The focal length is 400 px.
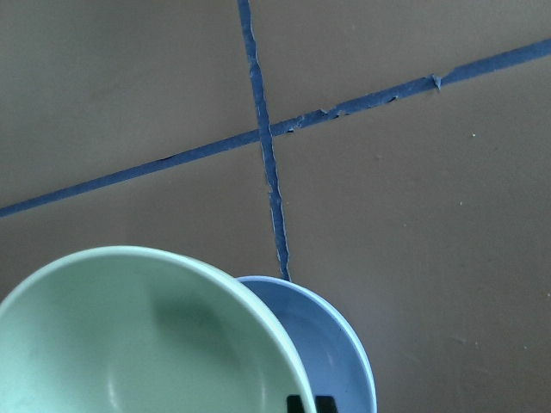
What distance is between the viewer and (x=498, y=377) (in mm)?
247

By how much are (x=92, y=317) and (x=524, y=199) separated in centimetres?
25.6

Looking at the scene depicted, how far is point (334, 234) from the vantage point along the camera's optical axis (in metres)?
0.295

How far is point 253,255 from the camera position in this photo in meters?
0.320

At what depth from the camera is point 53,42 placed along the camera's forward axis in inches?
17.42

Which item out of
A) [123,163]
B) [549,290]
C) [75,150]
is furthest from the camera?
[75,150]

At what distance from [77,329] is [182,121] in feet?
0.718

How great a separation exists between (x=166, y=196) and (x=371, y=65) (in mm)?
206

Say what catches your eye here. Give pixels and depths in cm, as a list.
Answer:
- blue bowl [331,344]: 27.3 cm
- green bowl [129,344]: 19.4 cm

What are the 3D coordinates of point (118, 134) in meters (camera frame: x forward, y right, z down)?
(0.391, -0.155, -0.069)

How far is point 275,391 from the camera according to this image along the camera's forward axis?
0.177 m

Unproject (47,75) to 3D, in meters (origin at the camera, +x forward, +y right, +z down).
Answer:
(0.442, -0.254, -0.145)

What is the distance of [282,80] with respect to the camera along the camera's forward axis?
0.322 m

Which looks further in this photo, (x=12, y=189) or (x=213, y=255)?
(x=12, y=189)

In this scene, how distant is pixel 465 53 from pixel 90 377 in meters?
0.297

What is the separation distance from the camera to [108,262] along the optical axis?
179mm

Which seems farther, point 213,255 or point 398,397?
point 213,255

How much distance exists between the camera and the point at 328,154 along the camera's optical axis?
0.302 metres
